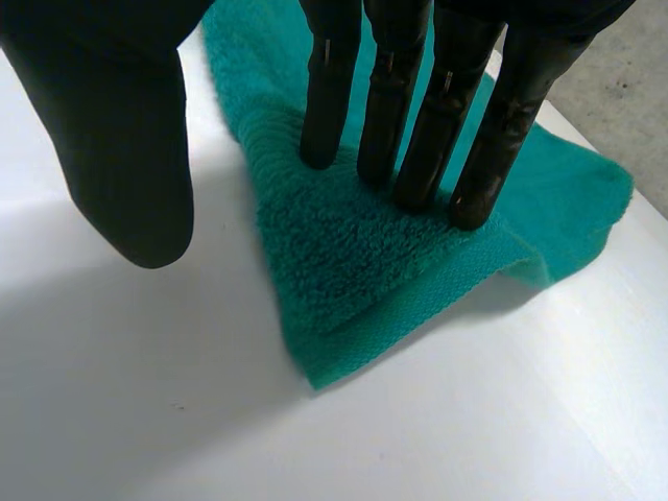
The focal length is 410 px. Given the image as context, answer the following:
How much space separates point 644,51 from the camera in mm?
542

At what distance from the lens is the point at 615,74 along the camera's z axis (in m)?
0.567

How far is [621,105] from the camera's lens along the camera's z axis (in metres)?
0.571

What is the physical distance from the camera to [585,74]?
0.589 m

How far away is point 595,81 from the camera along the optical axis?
1.914 feet

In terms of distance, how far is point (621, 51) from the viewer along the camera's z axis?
1.827 feet

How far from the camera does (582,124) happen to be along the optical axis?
605mm

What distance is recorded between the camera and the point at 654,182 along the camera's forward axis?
56.7 cm

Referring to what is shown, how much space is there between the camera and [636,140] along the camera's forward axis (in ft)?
1.866
